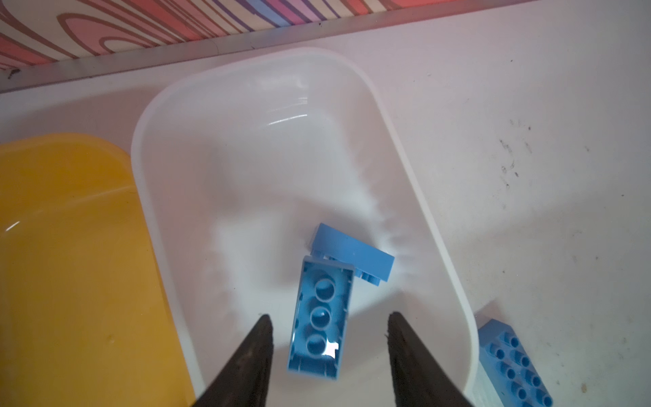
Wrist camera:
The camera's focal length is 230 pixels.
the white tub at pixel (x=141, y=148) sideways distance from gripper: 110 mm to the left
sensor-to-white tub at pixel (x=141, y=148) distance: 136 mm
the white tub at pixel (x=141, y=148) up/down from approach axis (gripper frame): 52 mm up
